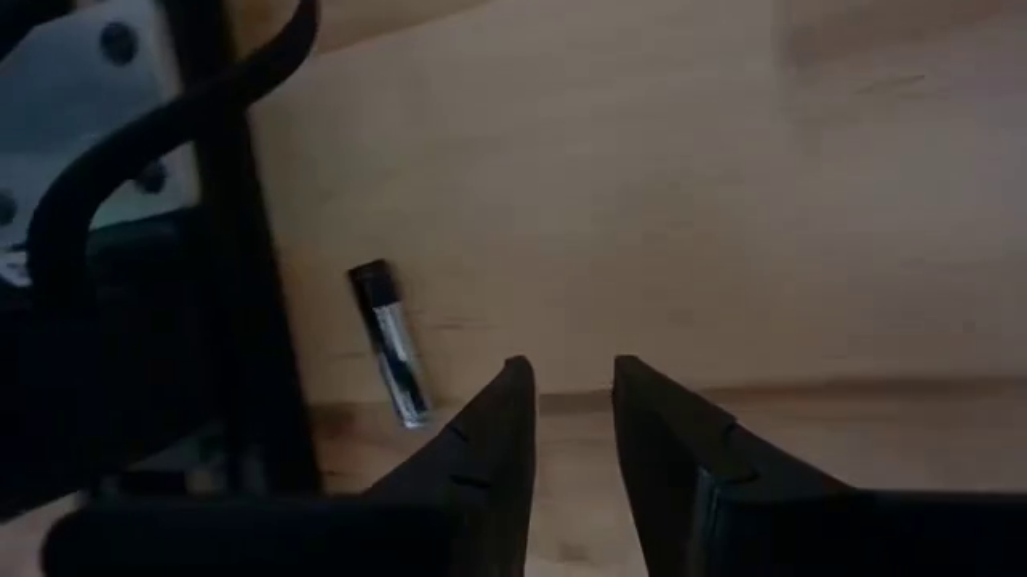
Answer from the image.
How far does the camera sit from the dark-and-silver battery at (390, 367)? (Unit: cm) Approximately 14 cm
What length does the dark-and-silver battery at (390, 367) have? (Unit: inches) Approximately 2 in
